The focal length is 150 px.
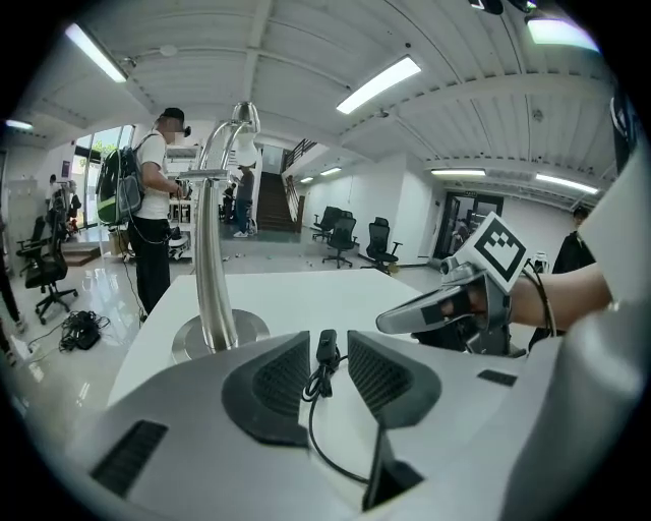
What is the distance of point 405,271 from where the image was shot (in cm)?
371.1

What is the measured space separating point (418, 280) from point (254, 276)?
360.8 cm

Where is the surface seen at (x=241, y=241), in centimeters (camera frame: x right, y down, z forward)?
(-170.6, -34.8, 283.0)

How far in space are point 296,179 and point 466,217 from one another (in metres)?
6.31

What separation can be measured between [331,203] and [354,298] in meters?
4.99

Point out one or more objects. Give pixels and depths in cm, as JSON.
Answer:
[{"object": "table", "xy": [295, 298], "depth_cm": 39.6}, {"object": "switch", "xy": [327, 346], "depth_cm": 21.2}]

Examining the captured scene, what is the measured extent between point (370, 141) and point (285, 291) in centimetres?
372.7

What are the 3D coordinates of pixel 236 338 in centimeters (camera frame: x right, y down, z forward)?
(-13.0, 11.4, 18.8)

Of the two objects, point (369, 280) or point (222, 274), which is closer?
point (222, 274)

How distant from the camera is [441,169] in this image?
2537 millimetres

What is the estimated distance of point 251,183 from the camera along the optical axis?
295.5 centimetres

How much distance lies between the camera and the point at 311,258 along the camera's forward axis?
3.31 metres

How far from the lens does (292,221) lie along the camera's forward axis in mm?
5162

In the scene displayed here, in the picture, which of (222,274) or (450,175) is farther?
(450,175)

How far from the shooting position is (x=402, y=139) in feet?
8.06

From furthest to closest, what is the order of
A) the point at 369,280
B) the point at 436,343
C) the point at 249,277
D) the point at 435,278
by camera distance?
1. the point at 435,278
2. the point at 369,280
3. the point at 249,277
4. the point at 436,343

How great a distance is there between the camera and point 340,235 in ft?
10.45

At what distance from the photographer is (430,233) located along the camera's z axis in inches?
162.37
